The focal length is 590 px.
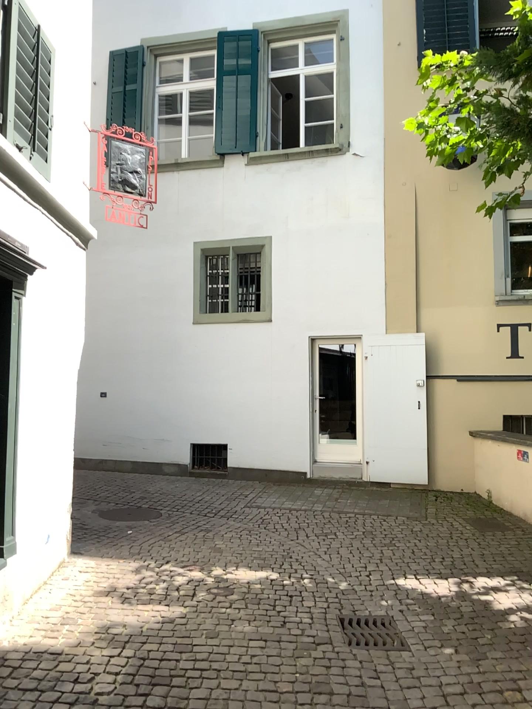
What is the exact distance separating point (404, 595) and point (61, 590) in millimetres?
2505

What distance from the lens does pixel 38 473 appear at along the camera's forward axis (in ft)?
14.2

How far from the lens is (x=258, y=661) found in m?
3.32

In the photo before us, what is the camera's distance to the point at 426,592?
4445 millimetres

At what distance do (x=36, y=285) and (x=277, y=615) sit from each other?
285 cm

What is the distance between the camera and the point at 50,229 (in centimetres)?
444

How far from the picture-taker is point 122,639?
3494 millimetres

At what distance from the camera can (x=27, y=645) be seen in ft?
11.0

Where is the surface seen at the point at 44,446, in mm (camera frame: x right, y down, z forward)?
(-1650, 693, 4375)

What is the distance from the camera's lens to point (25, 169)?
402 centimetres

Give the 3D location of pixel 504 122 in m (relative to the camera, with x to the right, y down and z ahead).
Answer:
(1.59, -1.55, 3.97)

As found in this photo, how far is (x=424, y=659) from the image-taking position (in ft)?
11.2

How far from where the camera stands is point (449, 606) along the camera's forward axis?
13.7 ft

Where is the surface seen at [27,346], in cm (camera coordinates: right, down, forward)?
(-171, -4, 422)
